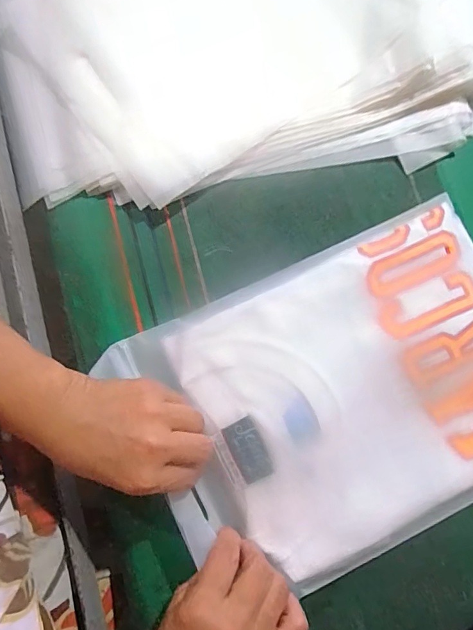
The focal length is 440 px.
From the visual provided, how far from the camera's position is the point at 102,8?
442 mm

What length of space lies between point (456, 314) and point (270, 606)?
0.901 ft

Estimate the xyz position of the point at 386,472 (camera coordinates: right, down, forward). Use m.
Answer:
(0.117, 0.128, 0.347)

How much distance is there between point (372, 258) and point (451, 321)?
3.34 inches

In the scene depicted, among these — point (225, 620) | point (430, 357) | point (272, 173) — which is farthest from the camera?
point (272, 173)

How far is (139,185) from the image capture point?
39.0 cm

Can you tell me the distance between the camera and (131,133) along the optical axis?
0.39 m

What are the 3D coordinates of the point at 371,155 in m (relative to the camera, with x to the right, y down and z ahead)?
(0.125, -0.146, 0.443)

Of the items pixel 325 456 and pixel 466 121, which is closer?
pixel 325 456

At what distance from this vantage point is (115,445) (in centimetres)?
27.3

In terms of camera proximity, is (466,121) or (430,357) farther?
(466,121)

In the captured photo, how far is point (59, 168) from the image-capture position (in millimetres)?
404

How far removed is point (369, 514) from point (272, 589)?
9.7cm

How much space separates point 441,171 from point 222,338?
0.27 meters

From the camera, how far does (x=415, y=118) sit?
44.3cm

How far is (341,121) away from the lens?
1.437 feet

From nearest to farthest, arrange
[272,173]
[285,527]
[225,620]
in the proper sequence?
[225,620] < [285,527] < [272,173]

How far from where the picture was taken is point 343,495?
33.8 centimetres

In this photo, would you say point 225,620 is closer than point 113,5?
Yes

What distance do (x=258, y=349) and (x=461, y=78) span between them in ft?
1.01

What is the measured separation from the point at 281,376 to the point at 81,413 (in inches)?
6.31

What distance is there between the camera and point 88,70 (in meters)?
0.41

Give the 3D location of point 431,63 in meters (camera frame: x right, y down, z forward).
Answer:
(0.168, -0.215, 0.420)
